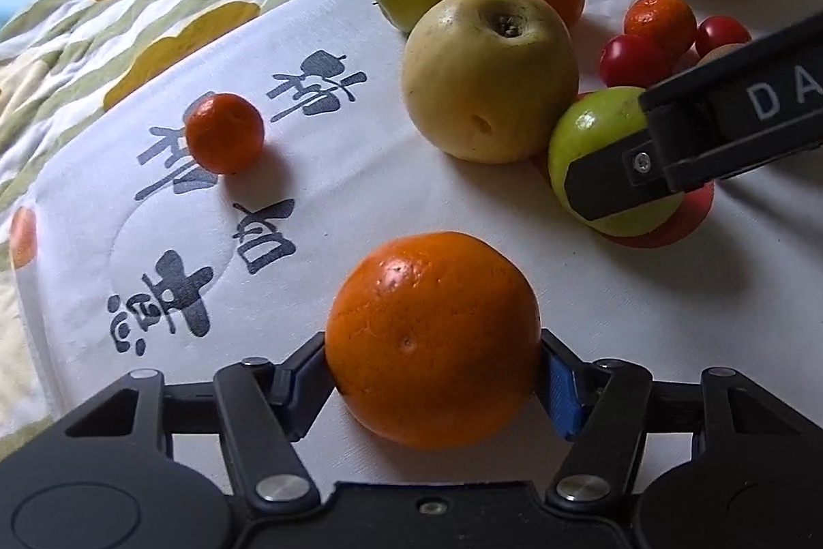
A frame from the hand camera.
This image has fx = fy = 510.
- the small orange seen at <432, 331> how wide
I need it in inches. No need to be exact.
- around 2 in
- Work out how far the small orange seen at <432, 331> is from the camera's viewpoint. I need it in inches. No need to be exact.
- around 5 in
